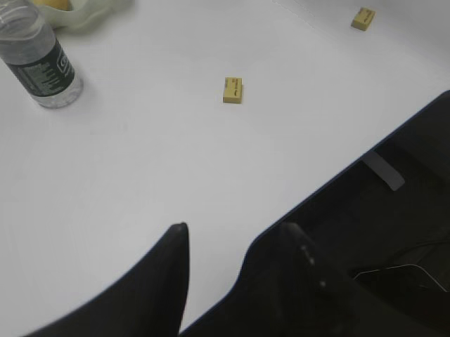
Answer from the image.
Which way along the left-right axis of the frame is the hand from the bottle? right
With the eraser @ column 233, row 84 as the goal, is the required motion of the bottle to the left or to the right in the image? right
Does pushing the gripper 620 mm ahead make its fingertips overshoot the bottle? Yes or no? yes
